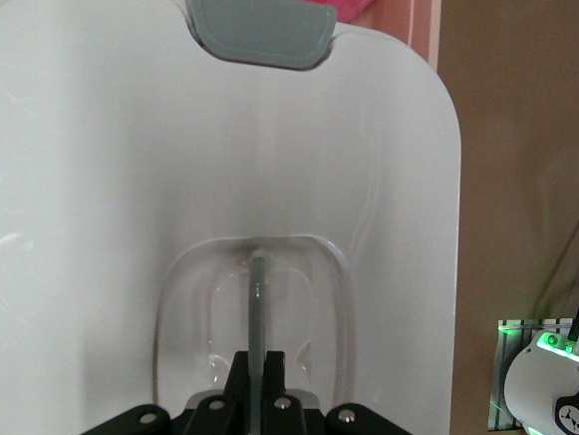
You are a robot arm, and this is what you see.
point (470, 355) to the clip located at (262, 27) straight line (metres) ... 0.640
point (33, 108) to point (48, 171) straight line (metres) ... 0.025
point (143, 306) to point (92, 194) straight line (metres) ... 0.054
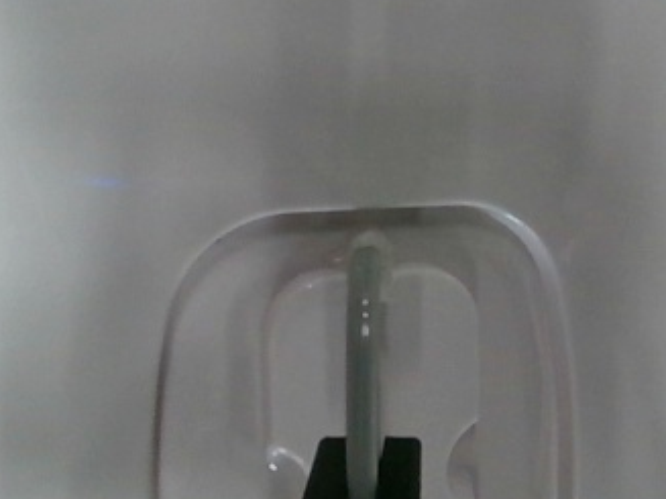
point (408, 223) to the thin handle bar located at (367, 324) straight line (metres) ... 0.032
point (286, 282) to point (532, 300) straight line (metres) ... 0.066
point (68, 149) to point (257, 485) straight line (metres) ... 0.090
